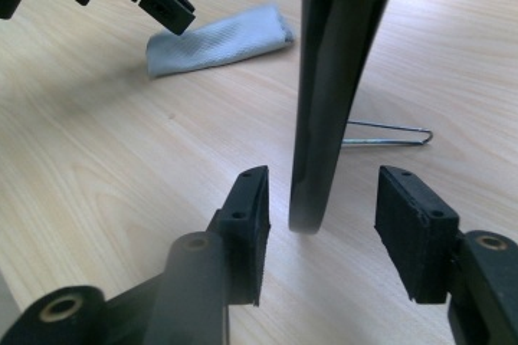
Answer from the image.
A ruler laid along the cloth would read about 13.3cm.
In the comparison between the cloth and the metal paper clip, the closer to the camera is the metal paper clip.
The cloth located at column 252, row 32 and the metal paper clip located at column 425, row 131 are 17.8cm apart.
